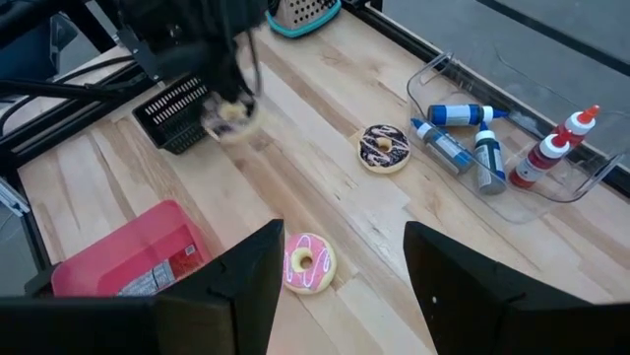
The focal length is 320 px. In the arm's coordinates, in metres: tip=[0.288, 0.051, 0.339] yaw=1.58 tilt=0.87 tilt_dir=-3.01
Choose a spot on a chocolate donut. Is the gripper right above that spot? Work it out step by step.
Chocolate donut: pixel (384, 143)
Going straight down, the gripper lands at: (359, 323)
Error right in the picture ≈ 0.055 m
Error up in the picture ≈ 0.265 m
Picture right, in the arm's axes = (cos(yaw), sin(yaw)) = (cos(1.58), sin(1.58)) = (-0.009, 1.000)
Picture up, in the arm's axes = (-sin(yaw), cos(yaw)) = (-1.000, -0.009)
Move = error right · picture right + error up · picture up = 0.055 · (-0.009, 1.000) + 0.265 · (-1.000, -0.009) = (-0.265, 0.053) m
New position = tip + move = (0.288, 0.051) + (-0.265, 0.053) = (0.023, 0.104) m
Distance to move = √((-0.265)² + 0.053²) = 0.270 m
Lined up (within 0.02 m)? 0.270 ≥ 0.02, so no
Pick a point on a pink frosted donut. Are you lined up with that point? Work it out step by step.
Pink frosted donut: pixel (307, 276)
Going straight down, the gripper lands at: (359, 323)
Error right in the picture ≈ -0.065 m
Error up in the picture ≈ 0.055 m
Picture right, in the arm's axes = (cos(yaw), sin(yaw)) = (cos(1.58), sin(1.58)) = (-0.009, 1.000)
Picture up, in the arm's axes = (-sin(yaw), cos(yaw)) = (-1.000, -0.009)
Move = error right · picture right + error up · picture up = -0.065 · (-0.009, 1.000) + 0.055 · (-1.000, -0.009) = (-0.054, -0.065) m
New position = tip + move = (0.288, 0.051) + (-0.054, -0.065) = (0.234, -0.014) m
Distance to move = √((-0.054)² + (-0.065)²) = 0.085 m
Lined up (within 0.02 m)? 0.085 ≥ 0.02, so no
